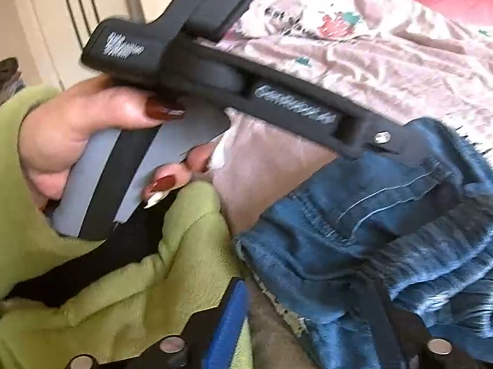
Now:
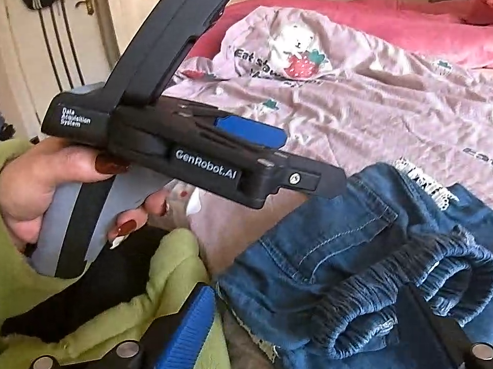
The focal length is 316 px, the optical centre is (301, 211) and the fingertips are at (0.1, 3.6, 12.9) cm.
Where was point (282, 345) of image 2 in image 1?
[312, 317]
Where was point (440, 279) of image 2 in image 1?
out of view
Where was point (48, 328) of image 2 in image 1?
[52, 292]
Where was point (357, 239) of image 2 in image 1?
[403, 196]
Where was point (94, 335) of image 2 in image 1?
[97, 300]
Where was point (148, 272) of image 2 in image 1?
[162, 228]
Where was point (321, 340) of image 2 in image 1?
[361, 313]
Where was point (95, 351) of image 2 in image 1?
[97, 317]
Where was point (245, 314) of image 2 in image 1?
[270, 280]
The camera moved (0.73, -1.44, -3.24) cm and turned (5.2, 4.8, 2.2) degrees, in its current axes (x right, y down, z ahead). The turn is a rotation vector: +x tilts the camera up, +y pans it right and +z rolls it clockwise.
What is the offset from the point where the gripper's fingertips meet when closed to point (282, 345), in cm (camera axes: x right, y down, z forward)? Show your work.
Same point in image 1: (312, 317)
Lens distortion: small
With the camera's turn undone = (312, 317) rotated by (-5.2, -4.8, -2.2) degrees = (290, 350)
Parallax in x = 290 - 282 = 8 px, too small to triangulate
Depth by eye ≈ 19.2 cm
Right of the camera ≈ -1.3 cm
Down from the camera ≈ 8.8 cm
Offset = (right, down, depth) - fingertips = (-1.3, 8.8, 19.2) - (0.1, 3.6, 12.9) = (-1.4, 5.2, 6.3) cm
Between the fingers? no
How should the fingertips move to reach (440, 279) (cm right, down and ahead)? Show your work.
Same point in image 1: out of view, so can't triangulate
Depth by eye ≈ 17.9 cm
Right of the camera ≈ 8.6 cm
Down from the camera ≈ 4.2 cm
Offset = (right, down, depth) - fingertips = (8.6, 4.2, 17.9) - (0.1, 3.6, 12.9) = (8.5, 0.6, 5.0) cm
Between the fingers? no
